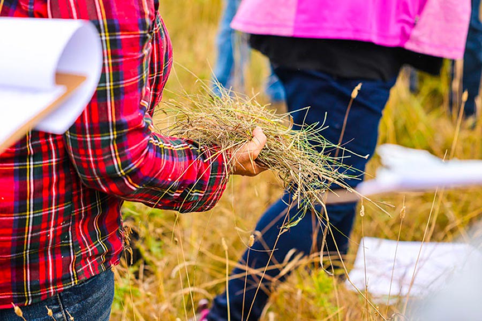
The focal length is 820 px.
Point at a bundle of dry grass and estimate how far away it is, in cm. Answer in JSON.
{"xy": [278, 145], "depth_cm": 168.3}
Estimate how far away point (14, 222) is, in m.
1.394
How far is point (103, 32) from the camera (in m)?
1.304
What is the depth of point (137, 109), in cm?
137.1
